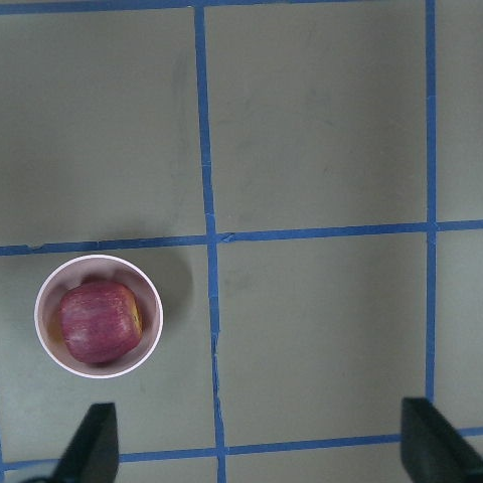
Left of the end effector or right of it, where's the apple?
left
What's the z-distance of the apple from the camera (inches)?
approx. 17.0 inches
